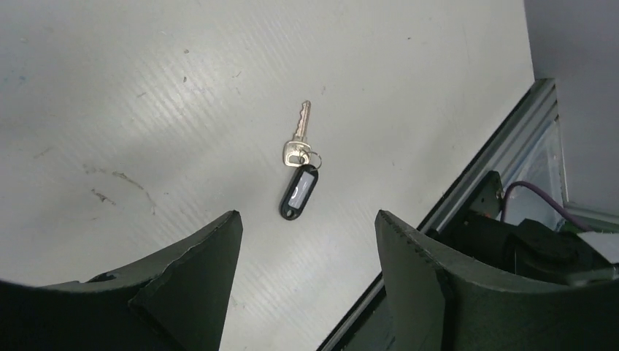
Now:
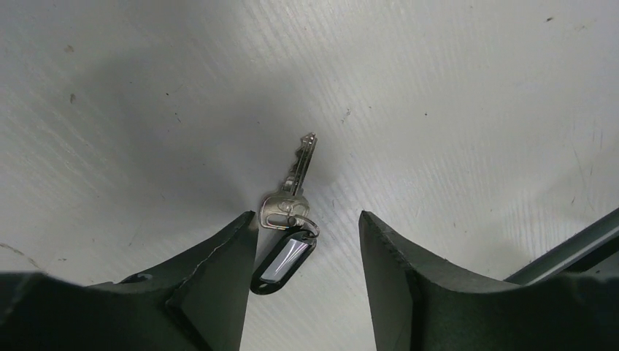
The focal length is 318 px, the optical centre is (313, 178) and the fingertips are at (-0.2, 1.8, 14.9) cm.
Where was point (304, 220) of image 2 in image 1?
[309, 156]
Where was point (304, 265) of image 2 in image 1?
[312, 195]
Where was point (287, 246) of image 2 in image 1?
[302, 178]
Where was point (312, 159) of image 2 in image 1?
[309, 117]
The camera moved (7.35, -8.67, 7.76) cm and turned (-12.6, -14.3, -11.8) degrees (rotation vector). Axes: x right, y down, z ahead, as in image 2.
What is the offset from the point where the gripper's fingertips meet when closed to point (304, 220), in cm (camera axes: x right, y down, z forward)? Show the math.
Match in image 1: (309, 156)
Lens distortion: small
Corrected for the turn = (309, 156) rotated by (12.6, 14.3, 11.8) degrees = (404, 90)
Disparity in y = 90 − 220 = -130 px
Pixels from centre = 90 − 178 = -88 px
Depth = (focal length × move down − pixels from centre × move ahead) ÷ disparity = (318 × (-8.67) − (-88) × 7.76) ÷ (-130) = (-2757.06 − (-682.88)) ÷ (-130) = -2074.18 ÷ (-130) = 16.0 cm
Right of the camera = (x − centre x) × depth ÷ focal length = (304 − 313) × 16.0 ÷ 318 = -0.5 cm
Down from the camera = (y − centre y) × depth ÷ focal length = (220 − 178) × 16.0 ÷ 318 = 2.1 cm
Offset = (right, down, depth) − fingertips = (-0.5, 2.1, 16.0) − (-0.2, 1.8, 14.9) = (-0.3, 0.3, 1.1) cm
Between the fingers? maybe
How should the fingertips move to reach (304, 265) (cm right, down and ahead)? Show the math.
Match in image 1: (312, 195)
Lens distortion: small
Corrected for the turn = (312, 195) rotated by (12.6, 14.3, 11.8) degrees = (397, 132)
Disparity in y = 132 − 265 = -133 px
Pixels from centre = 132 − 178 = -46 px
Depth = (focal length × move down − pixels from centre × move ahead) ÷ disparity = (318 × (-8.67) − (-46) × 7.76) ÷ (-133) = (-2757.06 − (-356.96)) ÷ (-133) = -2400.1 ÷ (-133) = 18.0 cm
Right of the camera = (x − centre x) × depth ÷ focal length = (304 − 313) × 18.0 ÷ 318 = -0.5 cm
Down from the camera = (y − centre y) × depth ÷ focal length = (265 − 178) × 18.0 ÷ 318 = 4.9 cm
Offset = (right, down, depth) − fingertips = (-0.5, 4.9, 18.0) − (-0.2, 1.8, 14.9) = (-0.3, 3.1, 3.1) cm
Between the fingers? no
